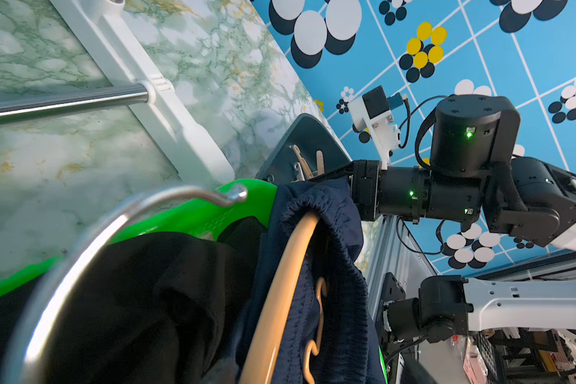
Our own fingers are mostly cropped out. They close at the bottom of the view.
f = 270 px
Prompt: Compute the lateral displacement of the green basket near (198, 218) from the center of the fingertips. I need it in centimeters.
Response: 8.6 cm to the left.

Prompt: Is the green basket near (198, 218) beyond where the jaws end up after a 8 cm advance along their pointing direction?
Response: Yes.

